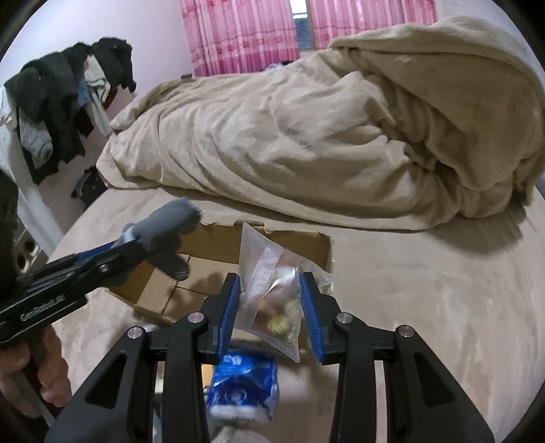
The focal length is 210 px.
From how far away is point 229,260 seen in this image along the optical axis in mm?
278

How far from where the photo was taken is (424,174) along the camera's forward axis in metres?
0.28

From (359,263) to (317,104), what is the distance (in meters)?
0.23

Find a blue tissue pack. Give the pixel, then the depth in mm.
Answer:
[244,388], 141 mm

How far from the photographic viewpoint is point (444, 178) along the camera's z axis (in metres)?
0.27

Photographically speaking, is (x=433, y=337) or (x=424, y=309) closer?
(x=433, y=337)

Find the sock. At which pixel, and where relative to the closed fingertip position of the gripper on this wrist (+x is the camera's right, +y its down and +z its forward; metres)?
[167,225], offset (-0.079, -0.035, 0.017)

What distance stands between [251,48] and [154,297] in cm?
266.6

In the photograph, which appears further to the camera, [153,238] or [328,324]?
[153,238]

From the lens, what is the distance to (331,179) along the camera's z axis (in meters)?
0.28

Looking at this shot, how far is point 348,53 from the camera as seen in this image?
28.5cm

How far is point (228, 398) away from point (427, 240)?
1.137ft

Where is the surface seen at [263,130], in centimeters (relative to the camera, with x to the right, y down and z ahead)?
(-1.0, -14.4, 30.4)

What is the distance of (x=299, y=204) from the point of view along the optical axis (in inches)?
12.82

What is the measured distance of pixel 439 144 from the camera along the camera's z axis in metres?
0.22

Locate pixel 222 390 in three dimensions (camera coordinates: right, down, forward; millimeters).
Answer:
(-41, 146, 138)

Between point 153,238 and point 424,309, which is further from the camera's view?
point 424,309

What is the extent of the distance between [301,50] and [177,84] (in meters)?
2.08

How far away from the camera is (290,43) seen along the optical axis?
1.72 metres
